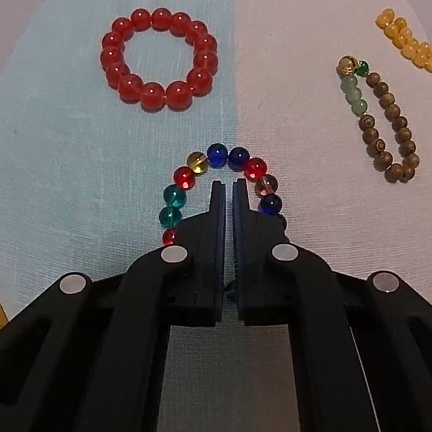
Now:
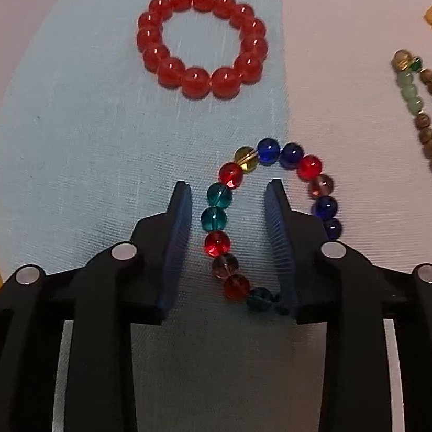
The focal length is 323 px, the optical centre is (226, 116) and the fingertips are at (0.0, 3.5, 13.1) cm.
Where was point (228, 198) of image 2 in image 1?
[183, 198]
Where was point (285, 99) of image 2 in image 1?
[233, 108]
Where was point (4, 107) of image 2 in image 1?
out of view
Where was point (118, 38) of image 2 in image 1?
[84, 56]
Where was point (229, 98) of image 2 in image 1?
[182, 109]
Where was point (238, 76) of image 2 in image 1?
[190, 89]
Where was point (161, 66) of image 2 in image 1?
[122, 82]
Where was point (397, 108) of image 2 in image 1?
[341, 111]
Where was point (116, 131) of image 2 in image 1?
[83, 141]
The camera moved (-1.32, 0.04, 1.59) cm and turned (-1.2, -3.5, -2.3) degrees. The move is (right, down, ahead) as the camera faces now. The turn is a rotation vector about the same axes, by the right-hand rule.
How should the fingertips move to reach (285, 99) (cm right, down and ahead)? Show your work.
Same point in image 1: (233, 108)
Lens distortion: small
With the camera's turn undone = (233, 108) rotated by (1.2, 3.5, 2.3) degrees = (253, 102)
Shift in x = 253 - 285 = -32 px
Pixels from centre = 253 - 226 = 27 px
Depth = (focal length × move right - pixels from centre × move ahead) / shift = (323 × (-1.32) - 27 × 1.59) / (-32) = (-426.36 - 42.93) / (-32) = -469.29 / (-32) = 14.7 cm
Right of the camera = (x - centre x) × depth / focal length = (285 - 226) × 14.7 / 323 = 2.7 cm
Down from the camera = (y - centre y) × depth / focal length = (99 - 116) × 14.7 / 323 = -0.8 cm
Offset = (right, down, depth) - fingertips = (2.7, -0.8, 14.7) - (0.0, 3.5, 13.1) = (2.7, -4.3, 1.6) cm
Between the fingers? no
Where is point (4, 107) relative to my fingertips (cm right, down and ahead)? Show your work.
Same point in image 1: out of view, so can't triangulate
Estimated depth ≈ 14.2 cm
Right of the camera ≈ -11.8 cm
Down from the camera ≈ -0.5 cm
Offset = (right, down, depth) - fingertips = (-11.8, -0.5, 14.2) - (0.0, 3.5, 13.1) = (-11.8, -4.0, 1.1) cm
Between the fingers? no
